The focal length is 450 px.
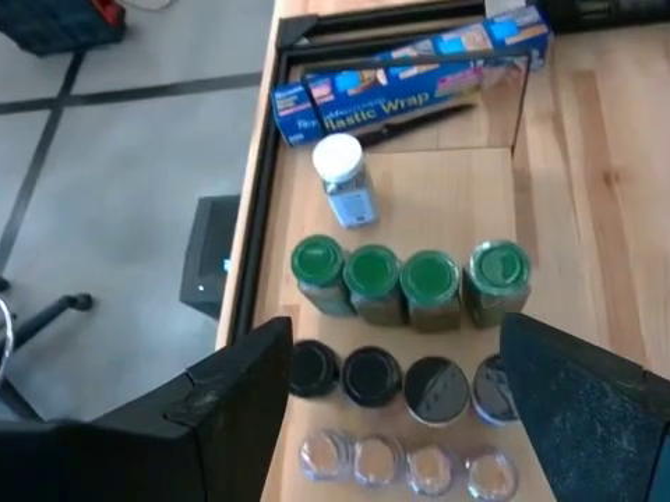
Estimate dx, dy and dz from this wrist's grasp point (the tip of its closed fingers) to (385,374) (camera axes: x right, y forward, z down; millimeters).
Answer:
(22, 210, 68)

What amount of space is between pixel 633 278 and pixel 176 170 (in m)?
1.605

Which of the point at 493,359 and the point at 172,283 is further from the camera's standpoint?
the point at 172,283

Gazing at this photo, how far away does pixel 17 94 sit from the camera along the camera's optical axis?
7.124ft

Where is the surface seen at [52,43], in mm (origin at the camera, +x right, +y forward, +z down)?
(-1341, 2185, -984)

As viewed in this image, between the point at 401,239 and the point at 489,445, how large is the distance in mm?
212

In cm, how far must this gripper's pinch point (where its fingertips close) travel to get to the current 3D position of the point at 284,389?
3.0

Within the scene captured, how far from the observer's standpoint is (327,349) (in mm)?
338

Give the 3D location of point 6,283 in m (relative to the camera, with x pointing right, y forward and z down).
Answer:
(-1.207, 1.690, 0.121)

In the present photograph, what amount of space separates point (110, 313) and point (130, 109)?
91.0cm

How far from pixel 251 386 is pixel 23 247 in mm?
2051

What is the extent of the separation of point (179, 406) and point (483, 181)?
0.462 meters

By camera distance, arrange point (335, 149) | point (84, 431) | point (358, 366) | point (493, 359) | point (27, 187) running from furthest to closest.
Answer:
point (27, 187)
point (335, 149)
point (358, 366)
point (493, 359)
point (84, 431)

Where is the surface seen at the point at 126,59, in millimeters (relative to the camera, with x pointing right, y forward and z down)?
(-949, 2088, -874)

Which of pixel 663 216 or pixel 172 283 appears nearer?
pixel 663 216

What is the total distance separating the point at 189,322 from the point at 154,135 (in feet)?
2.733

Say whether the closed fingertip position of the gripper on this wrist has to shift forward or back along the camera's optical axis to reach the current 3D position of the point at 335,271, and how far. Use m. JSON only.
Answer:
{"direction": "forward", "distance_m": 0.251}

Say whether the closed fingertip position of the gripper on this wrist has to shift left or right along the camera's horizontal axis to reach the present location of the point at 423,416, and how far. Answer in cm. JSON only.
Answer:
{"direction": "right", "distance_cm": 4.5}

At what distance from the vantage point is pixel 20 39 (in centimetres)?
216.4

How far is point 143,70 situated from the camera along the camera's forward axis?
79.75 inches

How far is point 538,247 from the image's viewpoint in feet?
1.569

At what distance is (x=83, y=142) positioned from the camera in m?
1.921

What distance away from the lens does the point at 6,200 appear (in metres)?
1.889

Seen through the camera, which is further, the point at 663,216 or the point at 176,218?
the point at 176,218

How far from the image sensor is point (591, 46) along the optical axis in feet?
1.844

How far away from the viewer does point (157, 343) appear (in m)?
1.450

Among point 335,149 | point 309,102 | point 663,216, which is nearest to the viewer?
point 335,149
